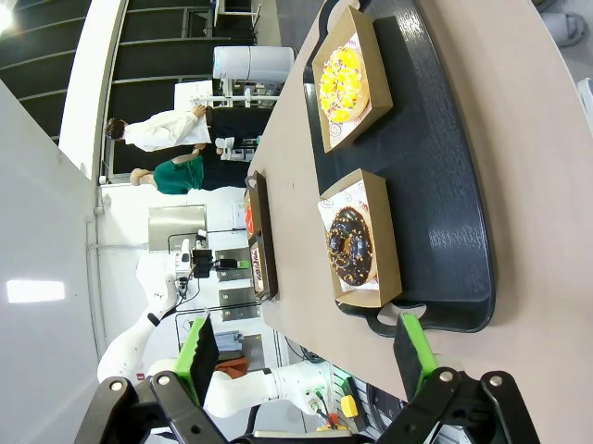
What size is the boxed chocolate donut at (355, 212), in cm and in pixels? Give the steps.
Physical span ~ 14.6 cm
Edge pixels: (348, 175), (371, 307)
Apparent span = sqrt((371 - 348)**2 + (307 - 175)**2) = 134 px
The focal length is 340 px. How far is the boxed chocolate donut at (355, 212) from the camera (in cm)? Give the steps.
Distance from the camera = focal length * physical span / apparent span = 340 * 14.6 / 134 = 37.0 cm
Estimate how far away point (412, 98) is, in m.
0.292
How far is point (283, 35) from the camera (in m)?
3.241
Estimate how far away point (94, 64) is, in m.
3.638
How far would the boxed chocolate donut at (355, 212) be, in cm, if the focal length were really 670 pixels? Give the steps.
Distance from the camera = focal length * physical span / apparent span = 670 * 14.6 / 134 = 73.0 cm
